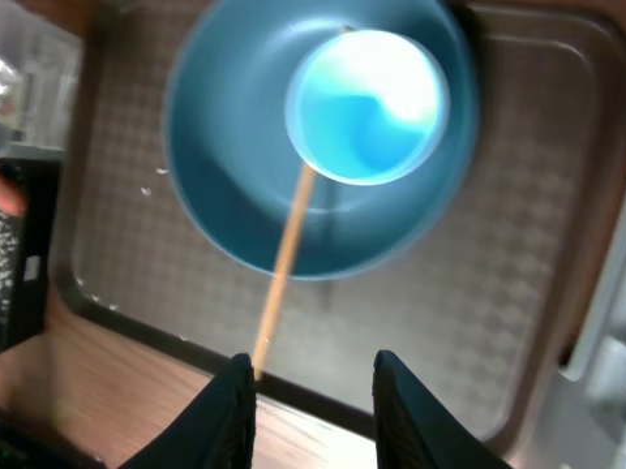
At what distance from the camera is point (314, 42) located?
302mm

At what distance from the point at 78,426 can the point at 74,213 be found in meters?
0.208

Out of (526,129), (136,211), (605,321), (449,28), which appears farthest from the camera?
(136,211)

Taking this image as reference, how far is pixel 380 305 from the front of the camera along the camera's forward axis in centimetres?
30.2

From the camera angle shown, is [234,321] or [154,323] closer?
[234,321]

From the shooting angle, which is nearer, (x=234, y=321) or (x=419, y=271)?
(x=419, y=271)

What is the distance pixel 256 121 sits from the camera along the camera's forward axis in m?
0.321

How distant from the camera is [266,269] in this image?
275 mm

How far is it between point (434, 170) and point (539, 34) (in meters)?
0.104

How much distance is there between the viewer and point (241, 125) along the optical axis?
0.321 metres

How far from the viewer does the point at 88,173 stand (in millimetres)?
381

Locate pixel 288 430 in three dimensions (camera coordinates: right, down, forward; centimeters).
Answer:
(-1.9, 15.5, 33.4)

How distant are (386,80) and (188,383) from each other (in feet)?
0.954

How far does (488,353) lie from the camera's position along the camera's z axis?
0.281 metres

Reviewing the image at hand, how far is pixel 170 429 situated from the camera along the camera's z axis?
0.065m

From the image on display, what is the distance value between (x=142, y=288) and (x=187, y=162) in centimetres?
13.5

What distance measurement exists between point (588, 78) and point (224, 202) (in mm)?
246

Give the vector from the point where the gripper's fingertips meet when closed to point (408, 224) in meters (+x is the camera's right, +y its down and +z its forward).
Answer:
(0.062, -0.040, 0.170)

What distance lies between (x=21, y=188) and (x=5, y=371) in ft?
0.649

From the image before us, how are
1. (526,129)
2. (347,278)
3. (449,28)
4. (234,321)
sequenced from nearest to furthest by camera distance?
(449,28)
(526,129)
(347,278)
(234,321)

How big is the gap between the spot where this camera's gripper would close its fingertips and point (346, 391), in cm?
23.5

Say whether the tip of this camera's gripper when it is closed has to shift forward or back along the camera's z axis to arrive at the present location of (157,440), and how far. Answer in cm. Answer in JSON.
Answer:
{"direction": "back", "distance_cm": 3.3}

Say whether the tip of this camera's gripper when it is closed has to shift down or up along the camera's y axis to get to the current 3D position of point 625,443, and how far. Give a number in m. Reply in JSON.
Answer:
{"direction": "down", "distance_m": 0.052}

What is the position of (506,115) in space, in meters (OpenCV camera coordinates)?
(0.123, -0.076, 0.270)

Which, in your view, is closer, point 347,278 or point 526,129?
point 526,129

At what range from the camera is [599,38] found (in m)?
0.249

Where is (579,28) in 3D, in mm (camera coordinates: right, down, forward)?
(158, -123, 252)
